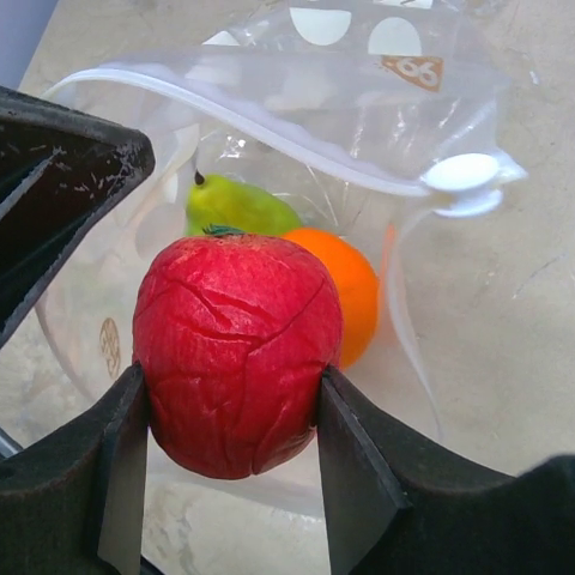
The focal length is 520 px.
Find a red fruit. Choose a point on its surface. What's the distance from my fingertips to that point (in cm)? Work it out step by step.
Where the fingertips would meet: at (236, 387), depth ≈ 14.8 cm
Red fruit: at (235, 346), depth ≈ 12.3 cm
Ahead = object depth - fingertip depth = 12.3 - 14.8 = -2.5 cm
Right of the fingertips ≈ 0.0 cm
Down from the fingertips ≈ -1.4 cm
Distance = √(ahead² + right² + down²) = √((-2.5)² + 0.0² + (-1.4)²) = 2.9 cm
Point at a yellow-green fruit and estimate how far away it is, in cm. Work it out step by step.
Position in the image: (235, 206)
Edge pixels: (187, 204), (288, 204)
Apparent size = 288 - 187 = 101 px
Real size ≈ 5.6 cm
Distance from the camera = focal length · real size / apparent size = 520 · 5.6 / 101 = 28.8 cm
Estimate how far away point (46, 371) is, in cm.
41.7
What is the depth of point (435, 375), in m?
0.29
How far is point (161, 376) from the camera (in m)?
0.13
